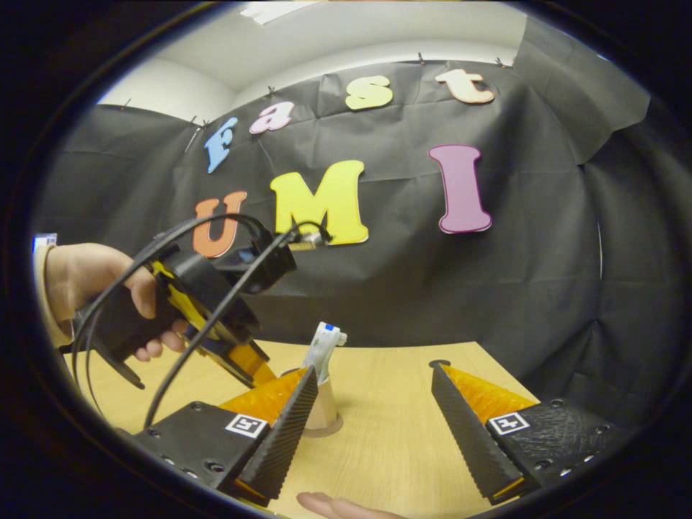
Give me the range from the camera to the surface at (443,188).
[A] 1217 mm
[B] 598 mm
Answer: B
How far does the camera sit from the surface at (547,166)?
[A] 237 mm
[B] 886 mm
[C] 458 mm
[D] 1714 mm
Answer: C
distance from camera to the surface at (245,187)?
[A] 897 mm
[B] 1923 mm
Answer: A
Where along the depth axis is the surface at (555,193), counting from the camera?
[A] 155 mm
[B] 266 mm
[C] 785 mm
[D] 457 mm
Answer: D
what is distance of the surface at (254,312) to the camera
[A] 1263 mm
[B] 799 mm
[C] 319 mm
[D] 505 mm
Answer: B
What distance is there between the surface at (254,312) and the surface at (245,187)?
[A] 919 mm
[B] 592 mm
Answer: B
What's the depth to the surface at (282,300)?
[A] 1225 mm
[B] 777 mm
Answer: B
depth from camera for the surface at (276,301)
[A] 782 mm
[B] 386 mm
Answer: A
